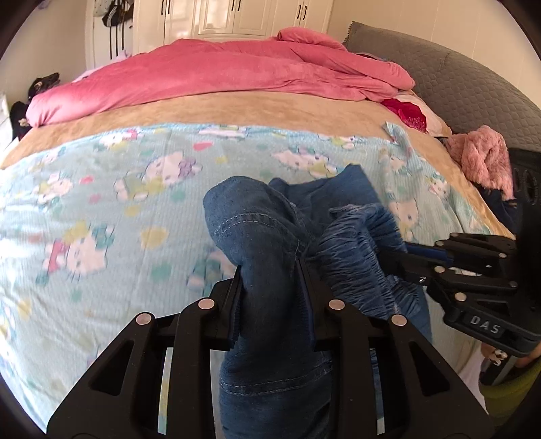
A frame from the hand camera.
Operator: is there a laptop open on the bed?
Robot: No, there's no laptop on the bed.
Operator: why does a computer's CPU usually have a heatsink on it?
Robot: It draws heat away from the chip so it doesn't overheat.
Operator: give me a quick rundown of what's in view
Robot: A black gripper is holding dark blue fabric over a bed with a light blue patterned sheet. A pink blanket lies across the far part of the bed, with a grey cushion or headboard at the right. Pale cabinet doors are visible in the background.
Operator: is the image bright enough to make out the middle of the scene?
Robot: Yes, the scene is well lit and the middle of it is easy to make out.
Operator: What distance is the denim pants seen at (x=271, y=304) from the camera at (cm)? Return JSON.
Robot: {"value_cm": 9.6}
